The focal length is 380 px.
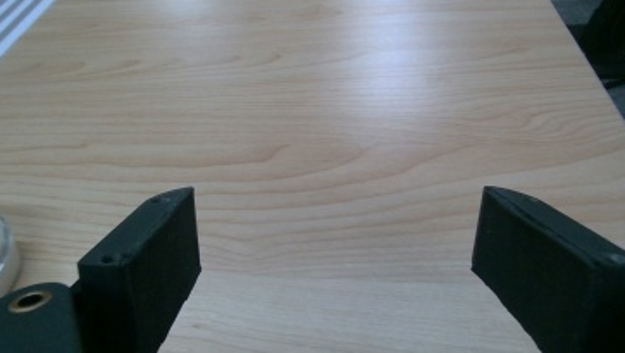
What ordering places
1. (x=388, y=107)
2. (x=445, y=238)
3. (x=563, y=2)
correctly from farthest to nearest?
(x=563, y=2), (x=388, y=107), (x=445, y=238)

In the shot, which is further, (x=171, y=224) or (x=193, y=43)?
(x=193, y=43)

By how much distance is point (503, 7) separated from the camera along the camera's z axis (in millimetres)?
305

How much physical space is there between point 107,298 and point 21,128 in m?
0.27

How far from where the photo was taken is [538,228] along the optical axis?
7.4 centimetres

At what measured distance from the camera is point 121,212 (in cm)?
21.0

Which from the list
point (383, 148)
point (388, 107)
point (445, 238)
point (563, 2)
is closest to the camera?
point (445, 238)

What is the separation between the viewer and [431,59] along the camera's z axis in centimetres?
27.2

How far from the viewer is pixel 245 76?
0.915ft

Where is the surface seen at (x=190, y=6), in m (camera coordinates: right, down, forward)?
(-0.117, -0.162, 0.357)

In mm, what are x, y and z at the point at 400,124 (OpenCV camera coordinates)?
(54, -32, 234)

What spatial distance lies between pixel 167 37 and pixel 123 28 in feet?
0.18

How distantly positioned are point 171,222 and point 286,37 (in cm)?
26.0

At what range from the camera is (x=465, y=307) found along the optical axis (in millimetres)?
162

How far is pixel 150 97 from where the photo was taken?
273mm

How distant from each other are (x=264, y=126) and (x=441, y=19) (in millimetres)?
174

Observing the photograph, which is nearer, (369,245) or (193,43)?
(369,245)

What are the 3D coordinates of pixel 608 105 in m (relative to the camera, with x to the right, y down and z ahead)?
(0.178, -0.042, 0.228)

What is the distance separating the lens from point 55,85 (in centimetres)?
29.5

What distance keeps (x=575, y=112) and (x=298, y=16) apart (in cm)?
22.1

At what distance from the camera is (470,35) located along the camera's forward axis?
0.29 metres

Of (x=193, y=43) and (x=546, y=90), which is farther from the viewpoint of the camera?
(x=193, y=43)

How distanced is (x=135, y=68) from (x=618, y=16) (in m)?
1.51
